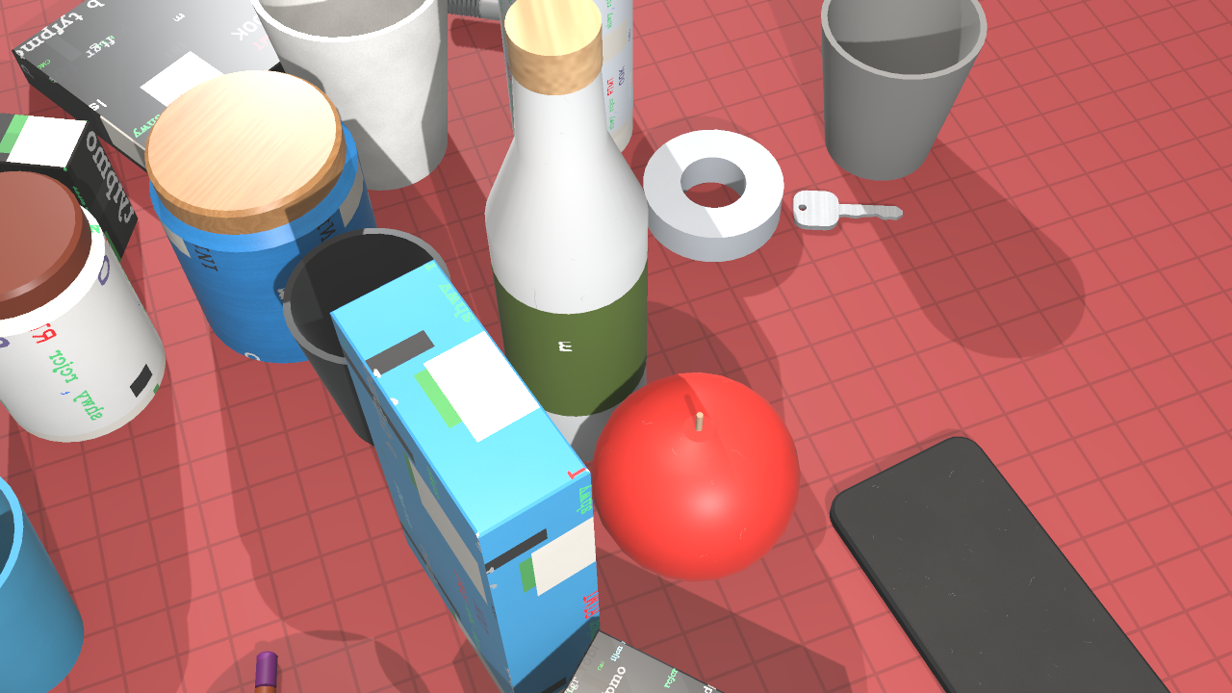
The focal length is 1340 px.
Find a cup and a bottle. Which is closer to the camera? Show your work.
Cup: at (885, 105), depth ~ 62.1 cm
Bottle: at (568, 227), depth ~ 46.4 cm
Comparison: 46.4 < 62.1
Closer to the camera: bottle
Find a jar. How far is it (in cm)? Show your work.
Location: (253, 196)
Endpoints: (178, 258), (361, 170)
Apparent size = sqrt((361 - 178)**2 + (258 - 170)**2) = 203 px
True size ~ 8.5 cm
Distance from the camera = focal length * true size / apparent size = 1340 * 8.5 / 203 = 56.1 cm
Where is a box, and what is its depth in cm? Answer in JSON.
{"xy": [476, 478], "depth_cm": 39.2}
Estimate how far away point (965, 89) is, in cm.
71.0
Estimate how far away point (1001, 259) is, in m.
0.649
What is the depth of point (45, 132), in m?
0.605
